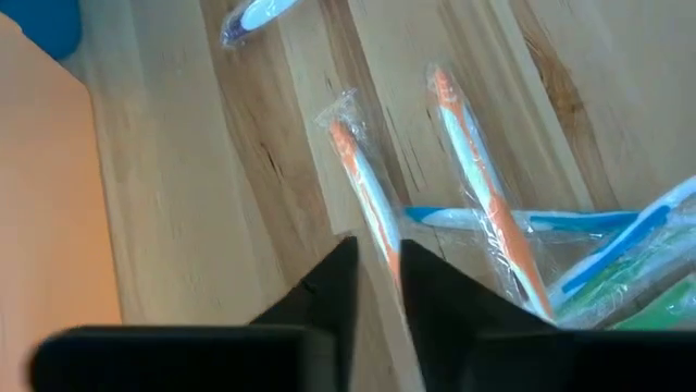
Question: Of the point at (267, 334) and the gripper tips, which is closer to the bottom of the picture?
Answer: The point at (267, 334).

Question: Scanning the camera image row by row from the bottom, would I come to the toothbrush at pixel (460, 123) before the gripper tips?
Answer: No.

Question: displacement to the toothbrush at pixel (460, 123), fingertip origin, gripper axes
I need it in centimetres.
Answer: Right by 4.9 centimeters, up by 2.9 centimeters, forward by 9.6 centimeters.

